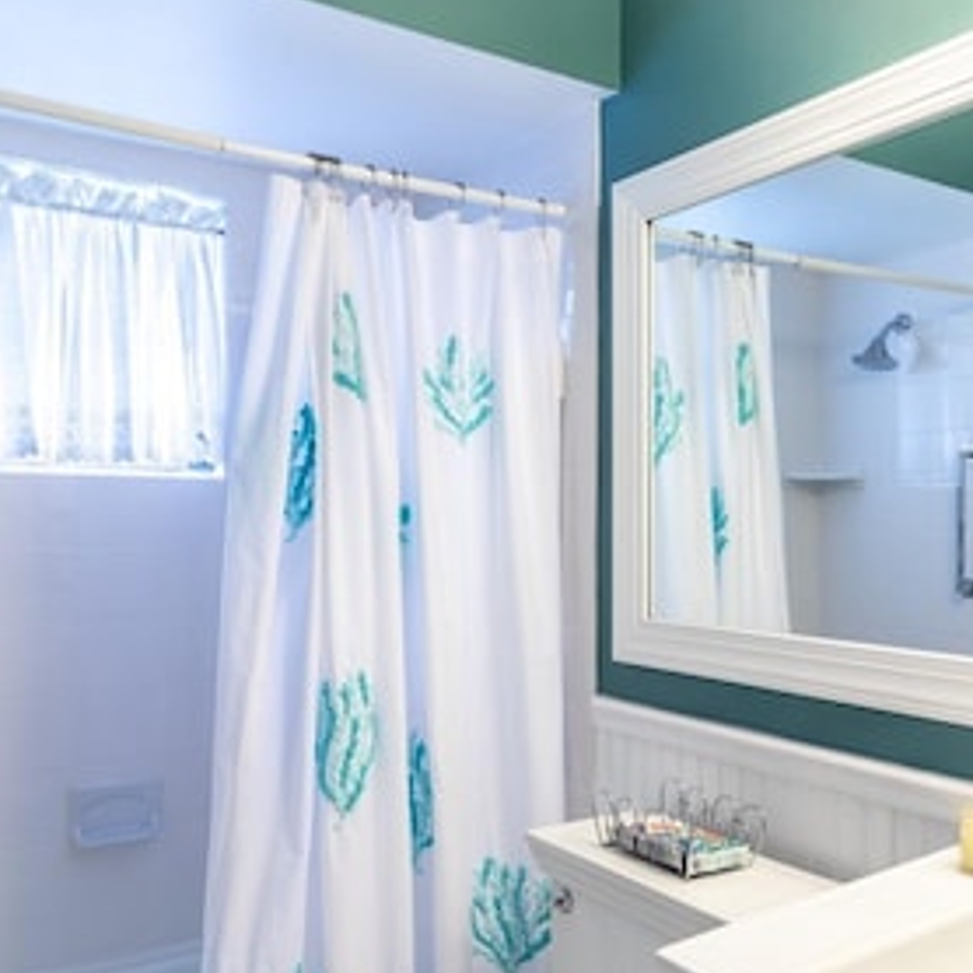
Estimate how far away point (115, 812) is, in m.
2.350
